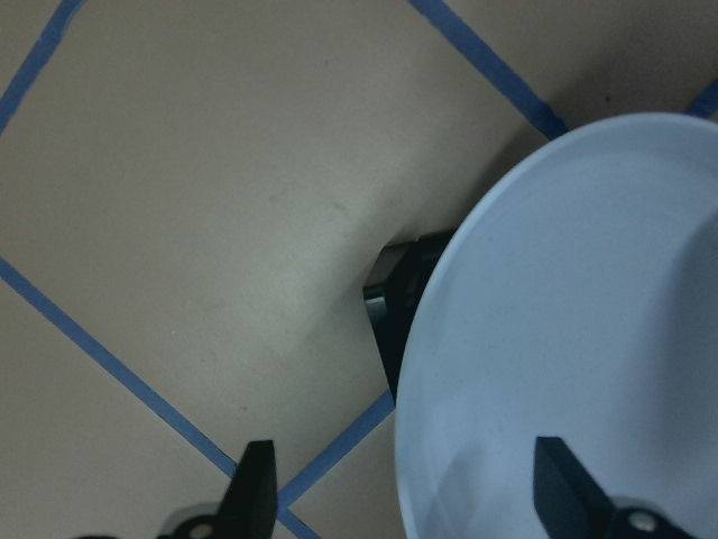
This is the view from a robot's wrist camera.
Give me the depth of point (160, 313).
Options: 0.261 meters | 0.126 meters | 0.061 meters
0.261 meters
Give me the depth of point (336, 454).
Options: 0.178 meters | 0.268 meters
0.268 meters
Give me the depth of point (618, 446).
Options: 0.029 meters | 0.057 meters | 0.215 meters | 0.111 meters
0.215 meters
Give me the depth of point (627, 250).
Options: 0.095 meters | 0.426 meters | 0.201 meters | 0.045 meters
0.201 meters
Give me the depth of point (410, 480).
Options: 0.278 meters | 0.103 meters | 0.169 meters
0.169 meters
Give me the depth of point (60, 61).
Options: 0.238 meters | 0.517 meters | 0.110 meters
0.238 meters
